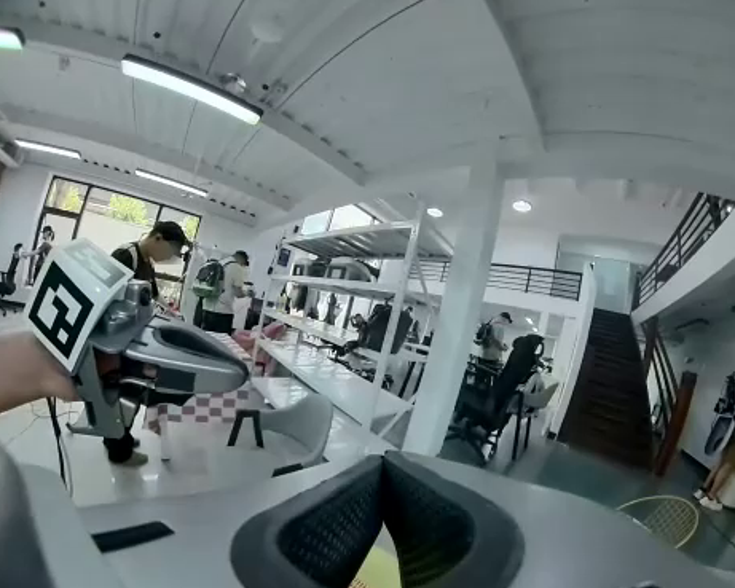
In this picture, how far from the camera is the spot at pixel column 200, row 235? Approx. 479.5 cm.
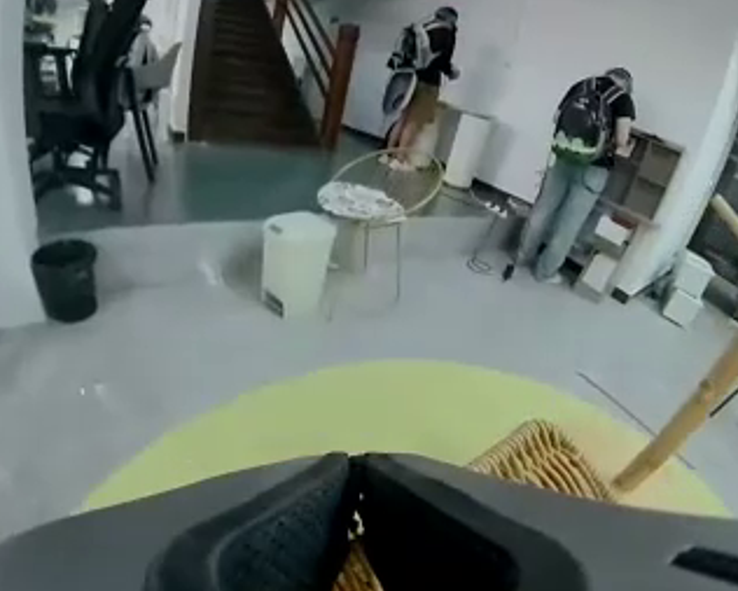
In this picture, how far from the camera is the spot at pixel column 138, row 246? Approx. 131.9 cm.
